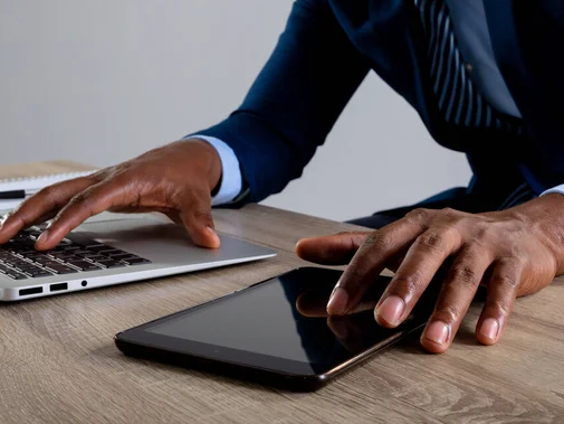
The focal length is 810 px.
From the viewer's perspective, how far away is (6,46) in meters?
3.13

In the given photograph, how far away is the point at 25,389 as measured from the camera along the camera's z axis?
19.2 inches

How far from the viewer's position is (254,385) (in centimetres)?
49

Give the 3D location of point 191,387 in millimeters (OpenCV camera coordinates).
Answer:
(-55, 106, 490)

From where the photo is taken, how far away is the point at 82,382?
0.50 metres

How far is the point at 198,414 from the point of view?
1.49 ft

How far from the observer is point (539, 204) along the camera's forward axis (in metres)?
0.78

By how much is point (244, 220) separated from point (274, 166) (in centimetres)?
25

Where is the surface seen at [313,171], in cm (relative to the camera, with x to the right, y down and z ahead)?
(14, -18, 370)

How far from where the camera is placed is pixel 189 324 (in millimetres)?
571

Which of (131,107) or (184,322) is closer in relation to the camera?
(184,322)

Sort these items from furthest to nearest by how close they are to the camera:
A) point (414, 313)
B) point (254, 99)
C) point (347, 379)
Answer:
point (254, 99) > point (414, 313) > point (347, 379)

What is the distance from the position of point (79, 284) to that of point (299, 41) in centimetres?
77

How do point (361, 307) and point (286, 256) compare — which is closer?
point (361, 307)

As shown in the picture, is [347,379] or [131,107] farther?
[131,107]

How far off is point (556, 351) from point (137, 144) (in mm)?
2951

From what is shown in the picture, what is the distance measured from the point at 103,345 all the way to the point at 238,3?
2971mm

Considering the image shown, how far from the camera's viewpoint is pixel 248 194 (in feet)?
3.74

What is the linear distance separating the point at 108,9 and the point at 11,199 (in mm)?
2286

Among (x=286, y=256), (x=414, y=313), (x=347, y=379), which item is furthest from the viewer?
(x=286, y=256)

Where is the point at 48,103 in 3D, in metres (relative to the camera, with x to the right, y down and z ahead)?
(-0.93, -0.43, 3.23)

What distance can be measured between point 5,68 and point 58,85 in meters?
0.21

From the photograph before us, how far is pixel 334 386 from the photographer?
49 cm
